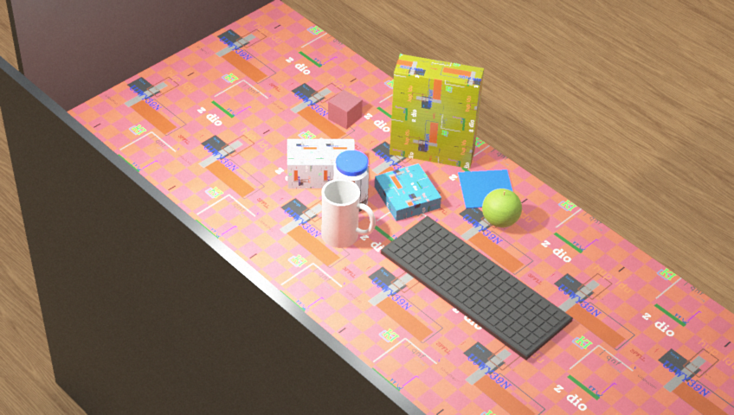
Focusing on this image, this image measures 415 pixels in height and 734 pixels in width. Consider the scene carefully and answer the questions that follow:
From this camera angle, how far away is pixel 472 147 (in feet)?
9.296

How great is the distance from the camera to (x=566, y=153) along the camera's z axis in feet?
13.465

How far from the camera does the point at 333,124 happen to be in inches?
116.41

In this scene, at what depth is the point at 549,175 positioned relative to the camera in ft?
13.244

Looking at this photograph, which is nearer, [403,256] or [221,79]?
[403,256]

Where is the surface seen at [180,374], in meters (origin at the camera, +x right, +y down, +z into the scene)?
(-0.367, 0.330, 2.834)

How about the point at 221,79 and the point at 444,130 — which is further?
the point at 221,79

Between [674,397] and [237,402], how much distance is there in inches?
31.45

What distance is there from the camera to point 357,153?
2730 mm

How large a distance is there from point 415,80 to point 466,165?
0.228 meters

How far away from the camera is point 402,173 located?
2.817 metres

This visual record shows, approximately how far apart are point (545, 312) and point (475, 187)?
0.351m

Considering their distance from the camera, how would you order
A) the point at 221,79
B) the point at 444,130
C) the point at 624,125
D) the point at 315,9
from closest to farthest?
1. the point at 444,130
2. the point at 221,79
3. the point at 624,125
4. the point at 315,9

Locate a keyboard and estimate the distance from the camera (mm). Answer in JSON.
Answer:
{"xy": [477, 287], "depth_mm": 2632}

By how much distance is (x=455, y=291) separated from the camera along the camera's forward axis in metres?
2.623

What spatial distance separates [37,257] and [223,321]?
2.438ft

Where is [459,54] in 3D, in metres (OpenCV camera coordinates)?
(0.282, -0.470, 4.404)

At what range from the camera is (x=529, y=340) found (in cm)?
254.8
